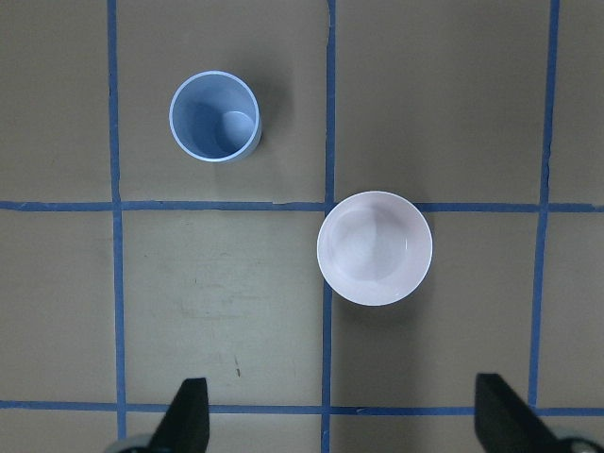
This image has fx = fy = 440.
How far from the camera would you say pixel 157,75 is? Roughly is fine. That's 485 mm.
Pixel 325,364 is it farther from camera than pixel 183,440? yes
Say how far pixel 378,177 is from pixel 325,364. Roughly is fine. Around 225 mm.
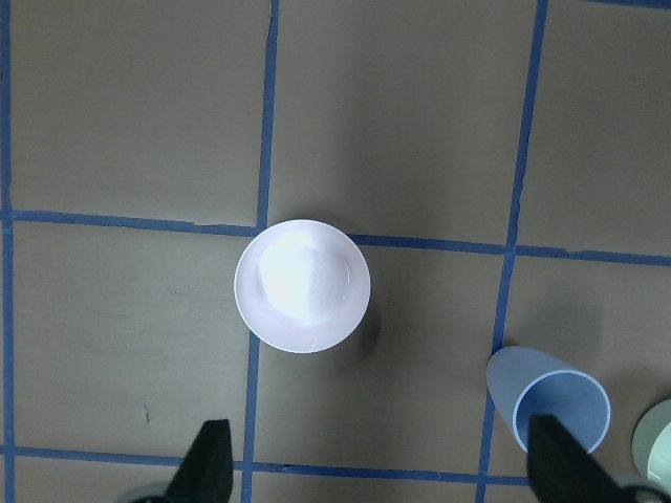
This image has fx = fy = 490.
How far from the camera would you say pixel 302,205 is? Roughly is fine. That's 464 mm.
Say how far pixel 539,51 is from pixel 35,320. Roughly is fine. Around 544 mm.
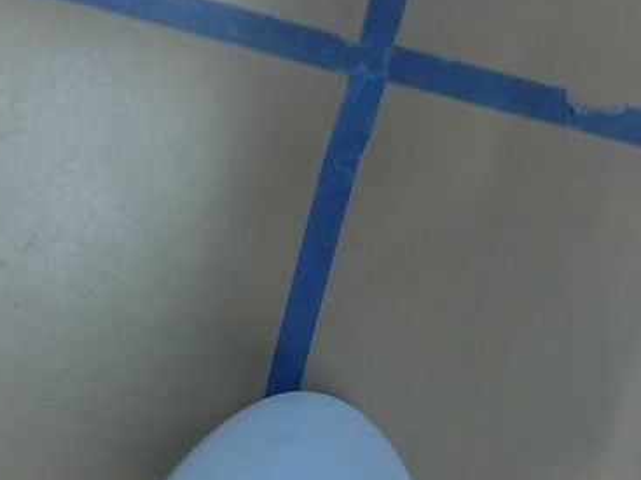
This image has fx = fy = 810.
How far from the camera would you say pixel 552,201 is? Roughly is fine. That's 227 mm.
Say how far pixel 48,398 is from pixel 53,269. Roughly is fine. Around 41 mm.
